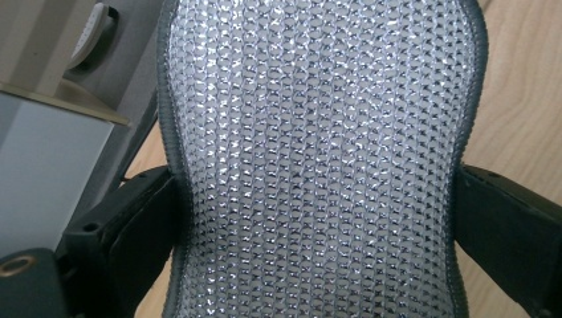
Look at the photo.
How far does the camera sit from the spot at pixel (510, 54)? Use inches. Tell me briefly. Roughly 9.2 inches.
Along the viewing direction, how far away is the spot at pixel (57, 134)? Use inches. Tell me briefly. 42.2 inches or so.
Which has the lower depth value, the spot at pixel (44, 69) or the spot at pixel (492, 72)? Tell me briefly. The spot at pixel (492, 72) is nearer.
